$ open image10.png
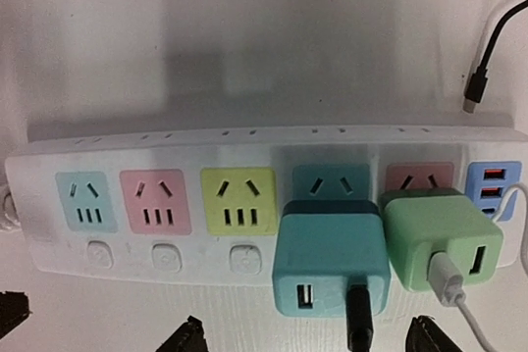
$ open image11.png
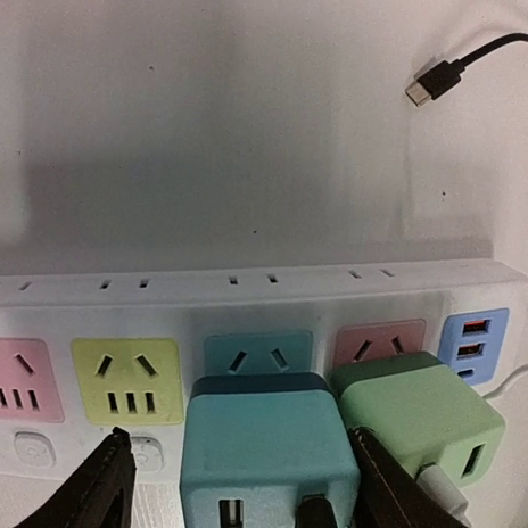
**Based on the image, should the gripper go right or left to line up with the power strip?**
Left.

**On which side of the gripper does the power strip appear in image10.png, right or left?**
Left.

